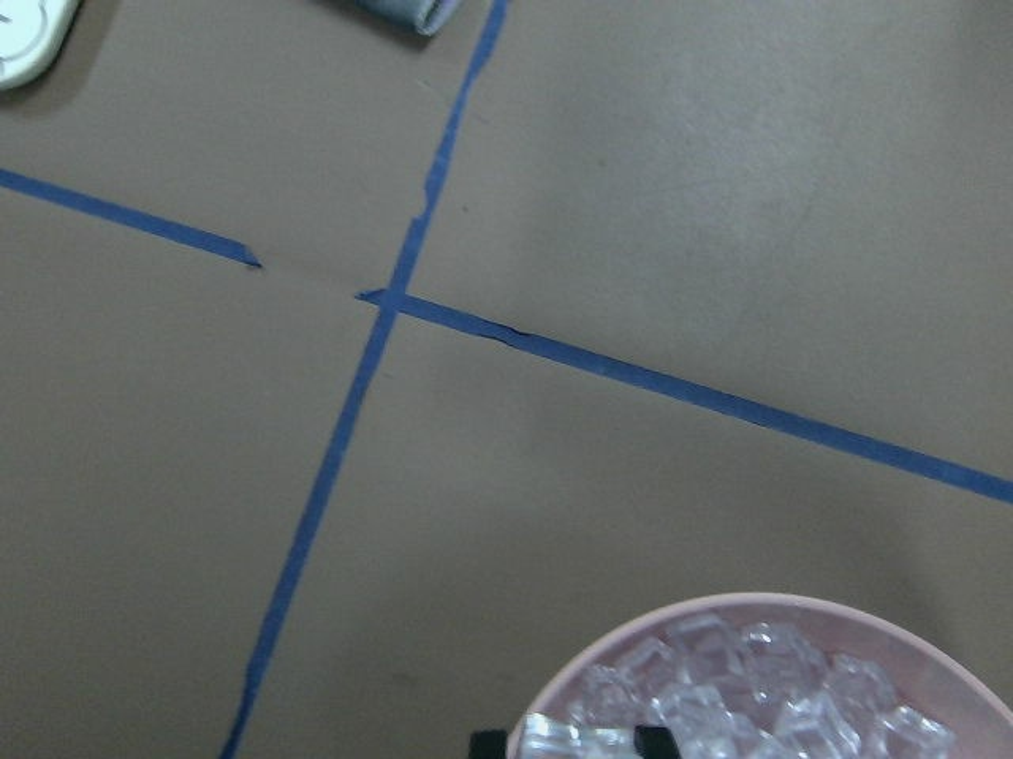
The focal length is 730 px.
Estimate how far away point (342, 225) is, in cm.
40.2
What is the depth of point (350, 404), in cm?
38.4
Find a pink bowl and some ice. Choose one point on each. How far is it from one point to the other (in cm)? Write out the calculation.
Pink bowl: pixel (934, 683), depth: about 26.9 cm
Ice: pixel (906, 734), depth: about 27.1 cm
Difference across the image: about 2.2 cm
Depth difference = 27.1 - 26.9 = 0.2 cm
Distance = sqrt(difference across the image^2 + depth difference^2) = sqrt(2.2^2 + 0.2^2) = 2.2 cm
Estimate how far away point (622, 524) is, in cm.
35.7
